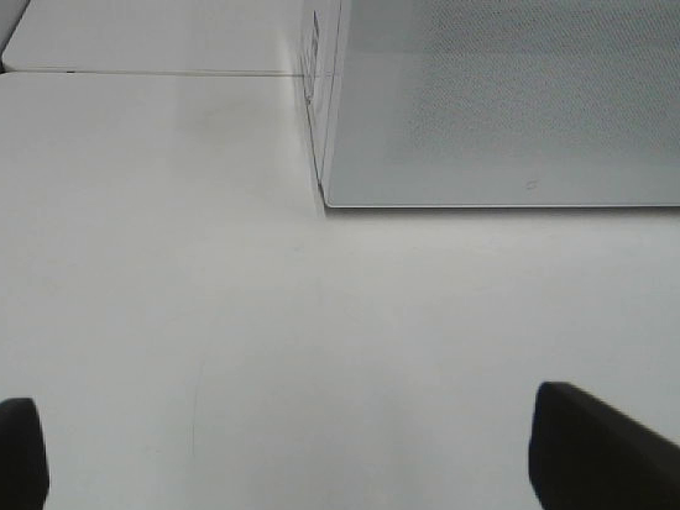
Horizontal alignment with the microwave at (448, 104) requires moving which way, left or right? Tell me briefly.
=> Right, I think.
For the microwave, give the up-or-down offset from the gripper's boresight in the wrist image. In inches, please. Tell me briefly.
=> 1.0 inches up in the tool frame.
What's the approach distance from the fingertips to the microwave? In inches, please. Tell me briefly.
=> 14.4 inches ahead.
